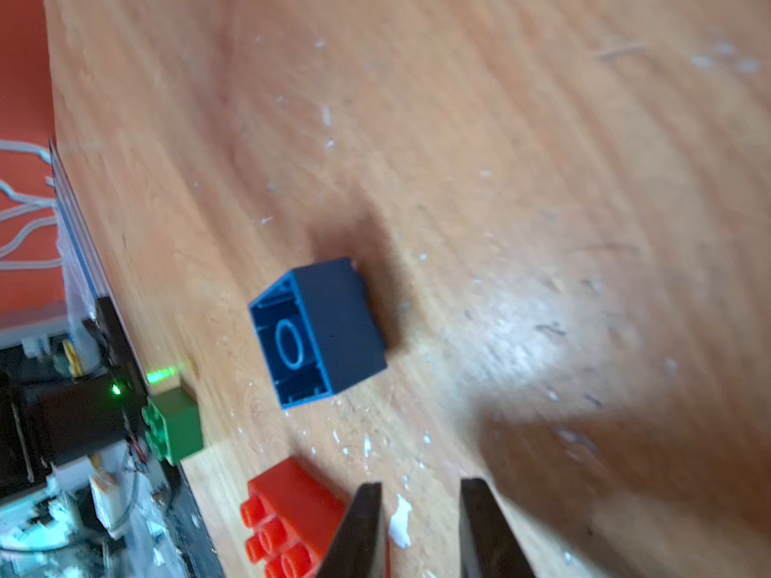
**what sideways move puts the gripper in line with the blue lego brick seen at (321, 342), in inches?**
Left: 1.0 inches.

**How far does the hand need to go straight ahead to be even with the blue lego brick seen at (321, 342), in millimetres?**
23 millimetres.

